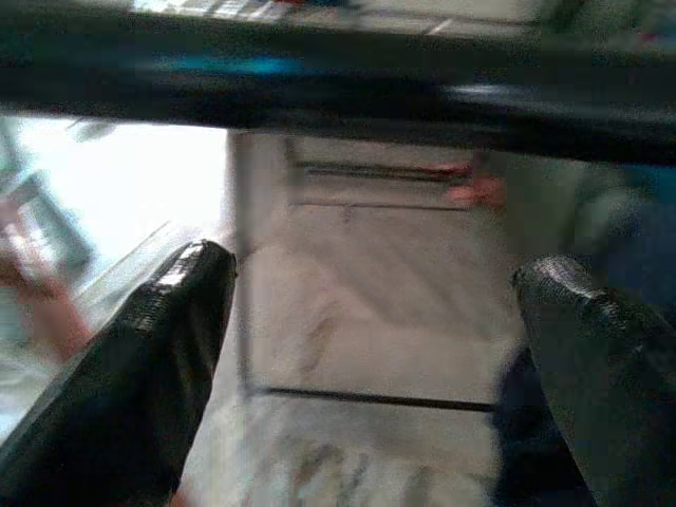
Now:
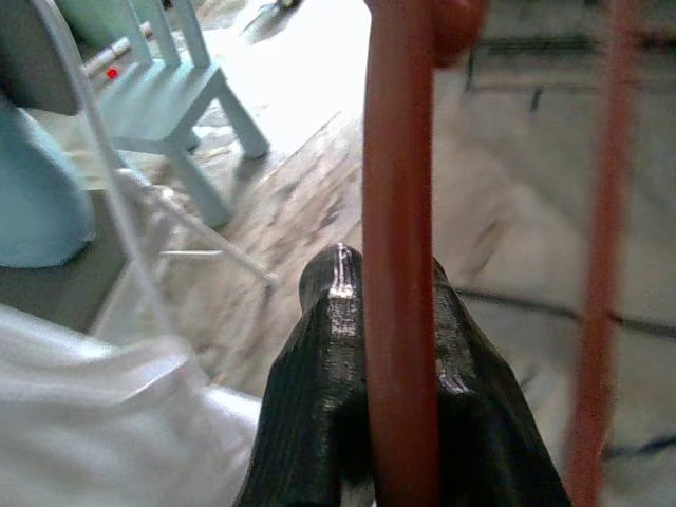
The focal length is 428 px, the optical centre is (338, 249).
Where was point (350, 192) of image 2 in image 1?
hidden
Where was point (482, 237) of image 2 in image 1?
[313, 335]
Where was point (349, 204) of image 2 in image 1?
hidden
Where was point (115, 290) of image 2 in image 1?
out of view
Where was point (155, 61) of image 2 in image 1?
out of view
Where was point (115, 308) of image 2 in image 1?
out of view
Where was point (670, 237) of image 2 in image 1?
[456, 324]
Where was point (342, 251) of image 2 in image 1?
moved
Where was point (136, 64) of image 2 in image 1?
out of view
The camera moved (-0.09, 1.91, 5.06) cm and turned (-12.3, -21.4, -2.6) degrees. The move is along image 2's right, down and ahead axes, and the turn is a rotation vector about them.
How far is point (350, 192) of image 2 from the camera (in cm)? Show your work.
In image 1: hidden, so can't triangulate
Estimated depth ≈ 106.8 cm
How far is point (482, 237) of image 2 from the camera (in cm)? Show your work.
In image 1: (313, 335)
Lens distortion: small
Corrected for the turn = (313, 335) rotated by (12.3, 21.4, 2.6) degrees = (475, 245)
Disparity in y = 245 − 237 = 8 px, too small to triangulate
Estimated depth ≈ 91.6 cm
